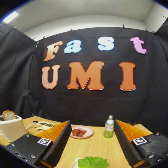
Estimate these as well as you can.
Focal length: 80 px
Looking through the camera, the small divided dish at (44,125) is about 57 cm away.
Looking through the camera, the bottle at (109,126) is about 41 cm away.
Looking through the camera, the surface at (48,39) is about 112 cm away.
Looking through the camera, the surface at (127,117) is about 67 cm away.
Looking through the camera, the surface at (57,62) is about 97 cm away.
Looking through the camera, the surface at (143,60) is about 68 cm away.
